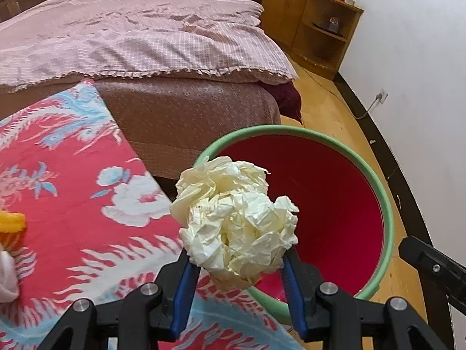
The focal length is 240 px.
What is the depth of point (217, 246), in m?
0.090
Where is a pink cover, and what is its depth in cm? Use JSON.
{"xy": [94, 36], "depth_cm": 55.9}
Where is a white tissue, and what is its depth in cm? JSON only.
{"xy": [237, 233], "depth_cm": 9.4}
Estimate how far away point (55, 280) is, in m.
0.120
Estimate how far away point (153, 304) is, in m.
0.068
